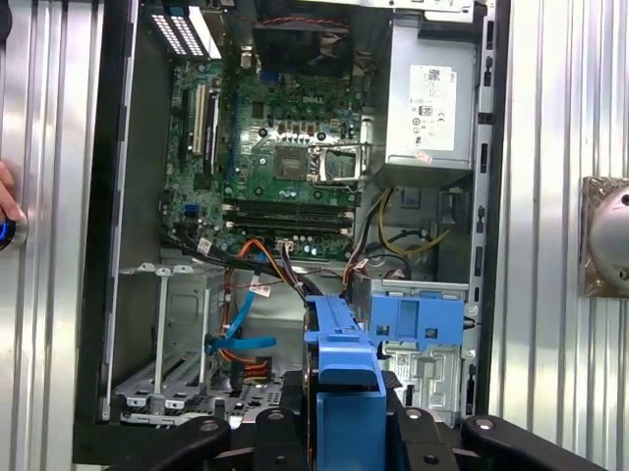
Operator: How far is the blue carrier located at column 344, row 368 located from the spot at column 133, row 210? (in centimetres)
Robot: ~31.9 centimetres
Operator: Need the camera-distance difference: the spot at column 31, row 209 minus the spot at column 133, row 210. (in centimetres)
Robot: Roughly 13.7 centimetres farther from the camera.
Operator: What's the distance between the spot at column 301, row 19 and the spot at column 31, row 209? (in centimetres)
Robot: Estimated: 42.7 centimetres.
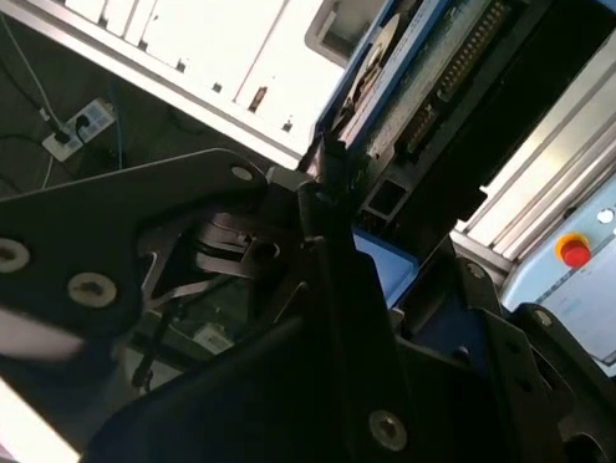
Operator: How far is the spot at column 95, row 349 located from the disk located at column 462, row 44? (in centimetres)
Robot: ~9.5 centimetres
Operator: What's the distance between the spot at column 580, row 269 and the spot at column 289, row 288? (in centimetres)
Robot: Estimated: 55.5 centimetres.
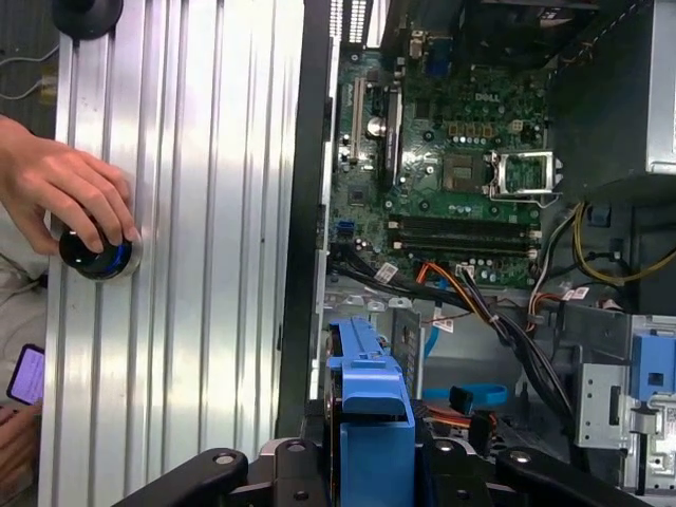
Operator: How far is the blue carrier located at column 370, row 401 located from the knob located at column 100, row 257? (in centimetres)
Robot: ~38.5 centimetres
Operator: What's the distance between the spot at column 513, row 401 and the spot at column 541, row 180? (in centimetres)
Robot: Estimated: 24.0 centimetres.
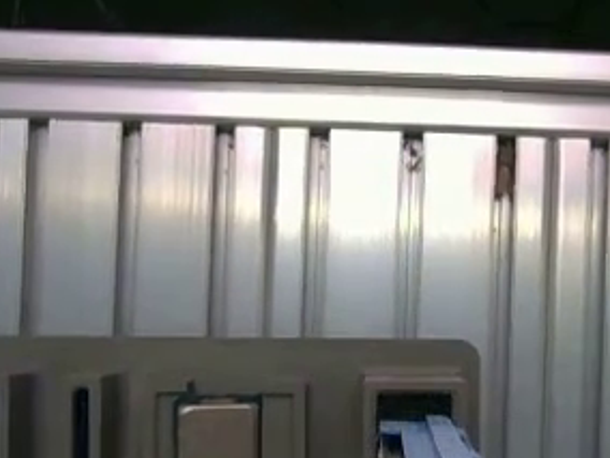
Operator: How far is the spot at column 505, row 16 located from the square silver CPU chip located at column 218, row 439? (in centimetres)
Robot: ~100.0 centimetres
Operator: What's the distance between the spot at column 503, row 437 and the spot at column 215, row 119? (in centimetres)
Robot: Estimated: 18.3 centimetres.
